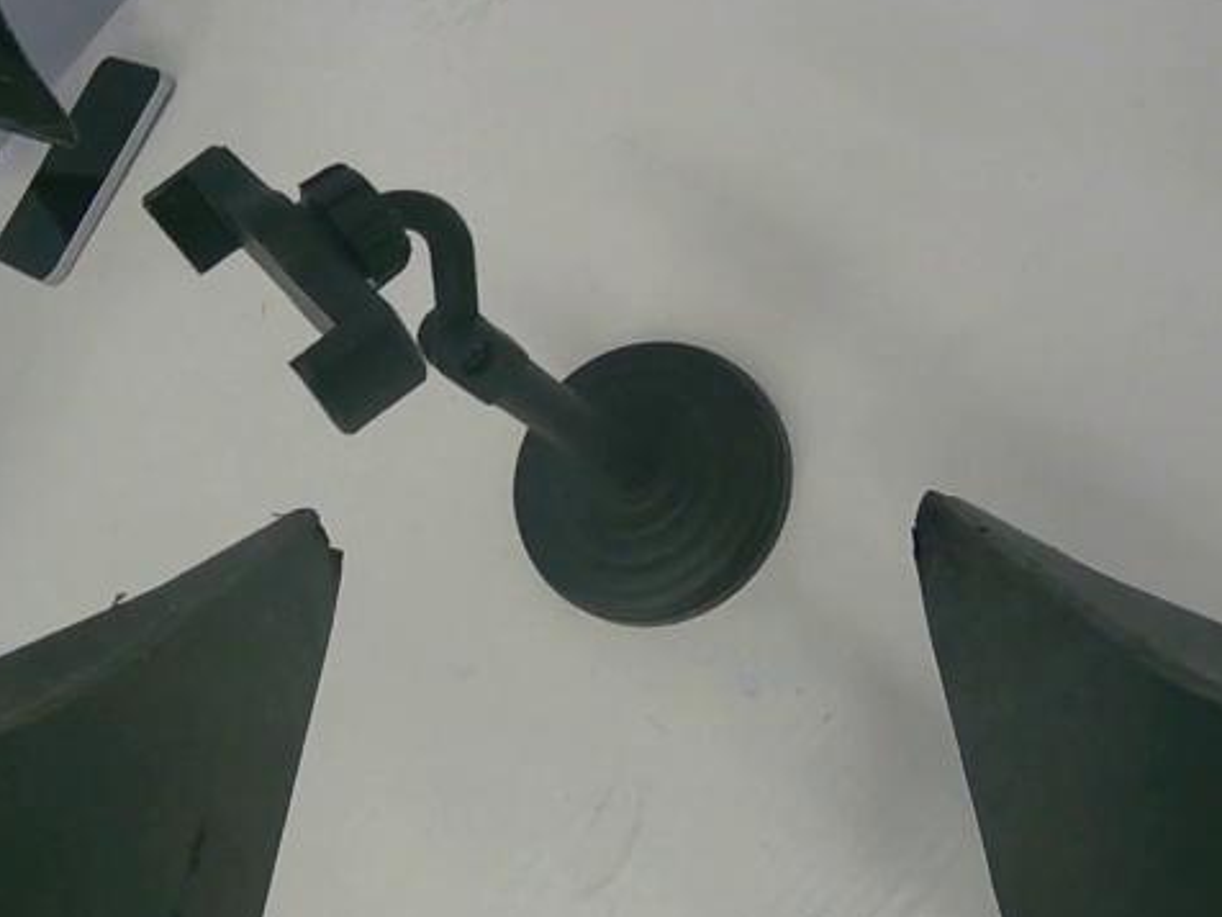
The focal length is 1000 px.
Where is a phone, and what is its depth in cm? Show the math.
Pixel: (75, 183)
Edge pixels: (24, 272), (143, 65)
Size in pixels = sqrt((143 - 24)**2 + (272 - 65)**2) = 239 px
True size ~ 14.4 cm
Depth = focal length * true size / size in pixels = 1000 * 14.4 / 239 = 60.3 cm
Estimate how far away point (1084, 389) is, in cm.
34.8
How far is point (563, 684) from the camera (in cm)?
38.4
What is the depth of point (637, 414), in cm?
39.3
